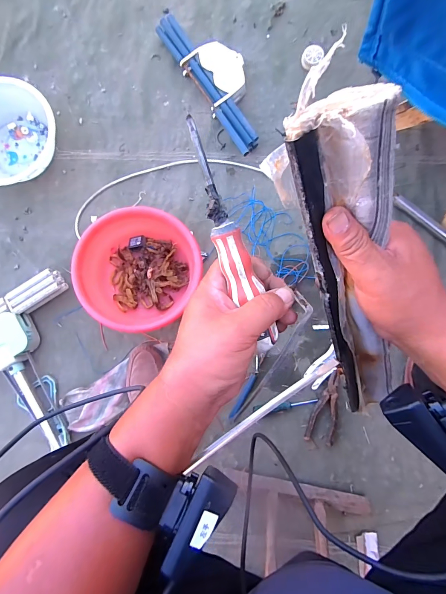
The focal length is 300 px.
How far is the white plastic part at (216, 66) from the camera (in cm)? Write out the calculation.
Opposite edges: (198, 46), (241, 98)
Actual size ≈ 16.0 cm
Apparent size = √((241 − 198)² + (98 − 46)²) = 67 px
Depth = focal length × actual size ÷ apparent size = 300 × 16.0 ÷ 67 = 71.6 cm
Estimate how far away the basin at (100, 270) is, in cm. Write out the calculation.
Opposite edges: (71, 268), (203, 268)
Actual size ≈ 29.3 cm
Apparent size = 203 − 71 = 132 px
Depth = focal length × actual size ÷ apparent size = 300 × 29.3 ÷ 132 = 66.6 cm
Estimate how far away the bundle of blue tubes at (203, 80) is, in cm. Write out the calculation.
Opposite edges: (160, 19), (252, 149)
Actual size ≈ 38.3 cm
Apparent size = √((252 − 160)² + (149 − 19)²) = 159 px
Depth = focal length × actual size ÷ apparent size = 300 × 38.3 ÷ 159 = 72.3 cm
